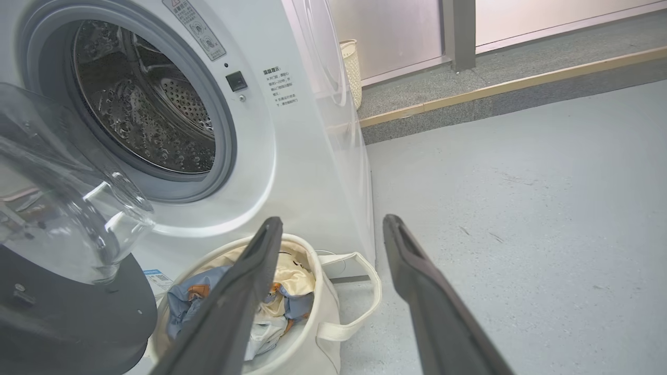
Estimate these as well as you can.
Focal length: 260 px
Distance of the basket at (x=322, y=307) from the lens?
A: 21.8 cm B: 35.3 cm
B
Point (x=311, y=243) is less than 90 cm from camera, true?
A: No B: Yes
B
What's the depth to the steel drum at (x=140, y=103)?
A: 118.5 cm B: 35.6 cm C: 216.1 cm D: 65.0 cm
D
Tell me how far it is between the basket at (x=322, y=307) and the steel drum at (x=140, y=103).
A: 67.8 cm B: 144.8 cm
A
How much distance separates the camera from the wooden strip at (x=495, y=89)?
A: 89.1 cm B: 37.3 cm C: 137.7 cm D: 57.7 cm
A
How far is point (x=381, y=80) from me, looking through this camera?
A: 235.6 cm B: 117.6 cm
B
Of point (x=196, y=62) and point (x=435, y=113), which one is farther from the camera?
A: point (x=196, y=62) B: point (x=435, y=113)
B
